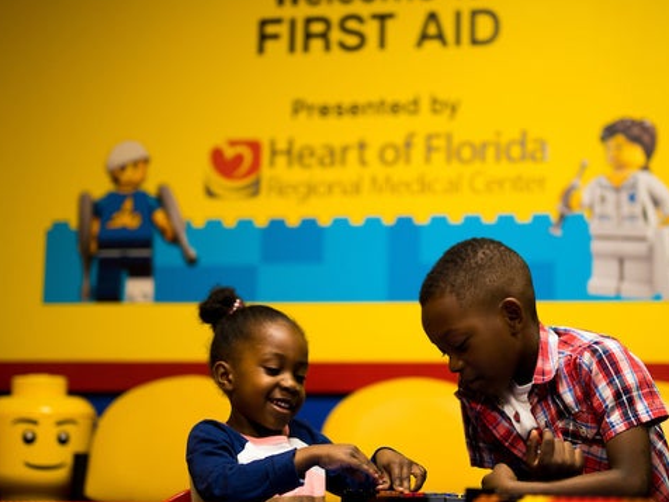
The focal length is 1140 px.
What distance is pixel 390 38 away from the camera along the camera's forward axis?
369 centimetres

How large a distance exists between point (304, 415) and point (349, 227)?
60cm

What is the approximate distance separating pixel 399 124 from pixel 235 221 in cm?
61

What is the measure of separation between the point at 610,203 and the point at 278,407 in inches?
55.3

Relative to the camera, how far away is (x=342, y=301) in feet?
11.7

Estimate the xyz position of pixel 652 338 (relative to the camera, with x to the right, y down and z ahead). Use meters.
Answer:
(0.93, 0.26, 3.30)

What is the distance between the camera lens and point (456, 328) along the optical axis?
6.66 feet

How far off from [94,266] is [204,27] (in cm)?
87

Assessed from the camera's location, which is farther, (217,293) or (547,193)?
(547,193)

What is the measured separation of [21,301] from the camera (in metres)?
3.86

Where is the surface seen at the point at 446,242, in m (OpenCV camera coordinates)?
(0.34, -0.03, 3.50)

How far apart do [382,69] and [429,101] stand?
0.62ft

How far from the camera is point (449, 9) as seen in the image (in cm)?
364

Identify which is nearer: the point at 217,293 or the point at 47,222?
the point at 217,293

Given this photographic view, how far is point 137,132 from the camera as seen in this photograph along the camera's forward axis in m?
3.84

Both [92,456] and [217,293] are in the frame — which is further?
[92,456]

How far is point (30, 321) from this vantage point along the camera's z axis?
3.84 meters

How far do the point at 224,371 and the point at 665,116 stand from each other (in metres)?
1.65

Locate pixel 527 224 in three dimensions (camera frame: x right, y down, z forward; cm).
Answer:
(59, -8, 346)

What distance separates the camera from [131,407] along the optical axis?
135 inches

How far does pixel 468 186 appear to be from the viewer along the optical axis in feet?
11.6
